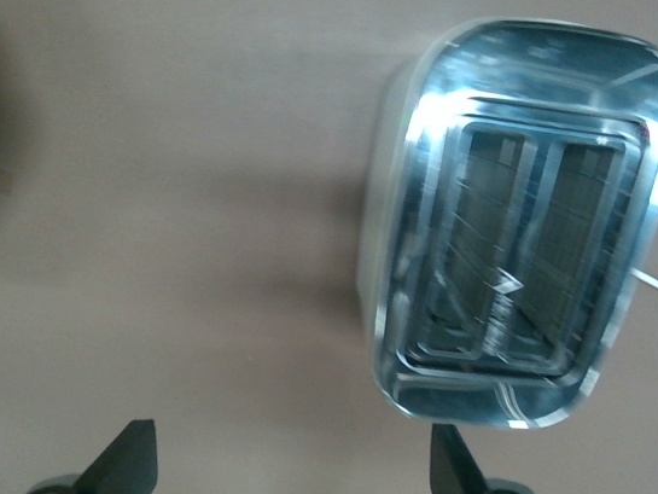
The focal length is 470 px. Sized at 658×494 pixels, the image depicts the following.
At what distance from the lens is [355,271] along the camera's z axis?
0.47 metres

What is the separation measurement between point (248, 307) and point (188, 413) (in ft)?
0.49

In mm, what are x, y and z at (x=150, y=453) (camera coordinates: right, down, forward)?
(-56, 65, 143)

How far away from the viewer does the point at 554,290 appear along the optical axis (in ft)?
1.04

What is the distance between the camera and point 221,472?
0.54 meters

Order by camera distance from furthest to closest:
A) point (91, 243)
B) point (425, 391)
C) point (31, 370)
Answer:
point (31, 370) → point (91, 243) → point (425, 391)

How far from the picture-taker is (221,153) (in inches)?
17.33

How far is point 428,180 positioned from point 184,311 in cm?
31.6

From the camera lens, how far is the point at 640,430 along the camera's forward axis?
526 mm

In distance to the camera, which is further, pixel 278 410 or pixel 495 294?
pixel 278 410

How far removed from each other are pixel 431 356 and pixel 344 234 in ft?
0.62

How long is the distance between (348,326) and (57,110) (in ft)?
1.13

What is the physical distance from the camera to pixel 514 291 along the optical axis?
286mm

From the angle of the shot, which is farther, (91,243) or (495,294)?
(91,243)

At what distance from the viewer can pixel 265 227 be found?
0.46 m

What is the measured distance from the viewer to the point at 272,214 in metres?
0.46

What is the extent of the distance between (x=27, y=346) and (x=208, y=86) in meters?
0.34

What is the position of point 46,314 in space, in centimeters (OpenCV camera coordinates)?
(-29.6, 7.1, 48.4)

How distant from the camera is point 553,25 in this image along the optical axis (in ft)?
0.83

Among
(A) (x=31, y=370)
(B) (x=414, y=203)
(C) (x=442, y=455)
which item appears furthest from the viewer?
(A) (x=31, y=370)

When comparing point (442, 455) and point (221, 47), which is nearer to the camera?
point (442, 455)

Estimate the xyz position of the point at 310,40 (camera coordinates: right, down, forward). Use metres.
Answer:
(-0.016, -0.181, 0.414)

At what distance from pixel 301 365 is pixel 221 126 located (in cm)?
25.7
